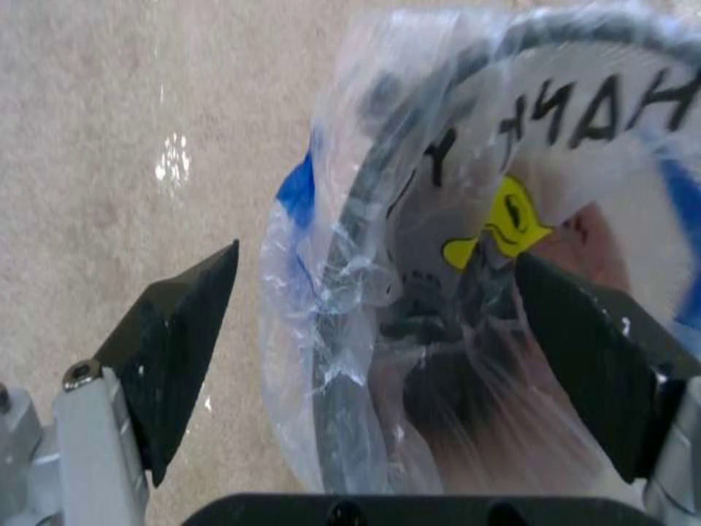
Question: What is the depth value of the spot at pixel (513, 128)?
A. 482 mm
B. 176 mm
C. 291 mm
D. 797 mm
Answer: B.

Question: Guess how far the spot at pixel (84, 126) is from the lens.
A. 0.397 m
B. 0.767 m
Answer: A.

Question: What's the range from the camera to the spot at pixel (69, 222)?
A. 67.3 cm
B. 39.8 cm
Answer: B.

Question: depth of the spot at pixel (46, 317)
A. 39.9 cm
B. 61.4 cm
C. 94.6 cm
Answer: A.

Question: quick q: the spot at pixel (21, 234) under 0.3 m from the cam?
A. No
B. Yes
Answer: A.

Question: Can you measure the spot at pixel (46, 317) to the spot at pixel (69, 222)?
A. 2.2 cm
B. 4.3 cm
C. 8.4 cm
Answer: C.

